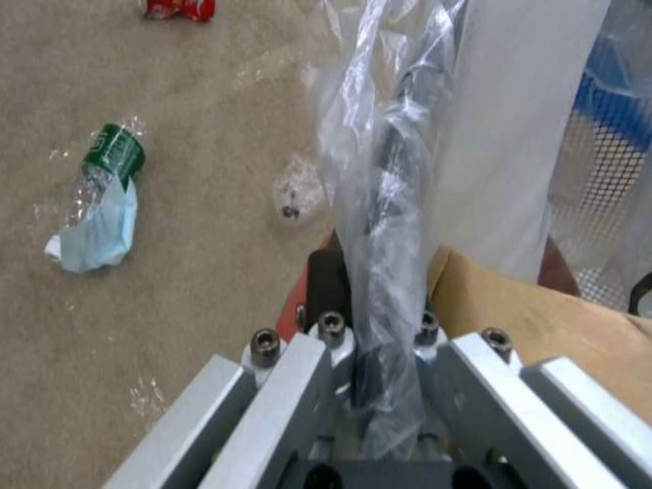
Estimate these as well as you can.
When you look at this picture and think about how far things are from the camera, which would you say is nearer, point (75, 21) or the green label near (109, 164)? green label near (109, 164)
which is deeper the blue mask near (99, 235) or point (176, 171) point (176, 171)
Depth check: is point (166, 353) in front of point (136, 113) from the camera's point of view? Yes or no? Yes.
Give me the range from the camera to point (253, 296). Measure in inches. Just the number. 19.2
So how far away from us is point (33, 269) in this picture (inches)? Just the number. 16.3
